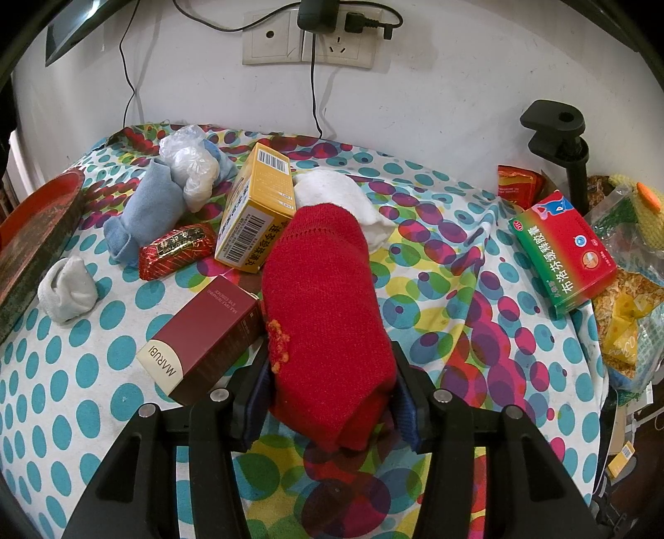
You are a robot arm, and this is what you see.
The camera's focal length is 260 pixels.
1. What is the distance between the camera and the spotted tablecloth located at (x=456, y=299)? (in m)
0.143 m.
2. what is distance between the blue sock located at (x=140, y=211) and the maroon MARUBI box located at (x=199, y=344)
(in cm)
12.2 cm.
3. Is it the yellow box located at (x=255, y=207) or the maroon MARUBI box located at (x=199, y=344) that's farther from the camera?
The yellow box.
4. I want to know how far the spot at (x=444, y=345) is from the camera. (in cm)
12.1 cm.
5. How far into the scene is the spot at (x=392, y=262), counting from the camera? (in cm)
17.8 cm.
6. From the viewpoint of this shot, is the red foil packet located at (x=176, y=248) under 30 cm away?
Yep.
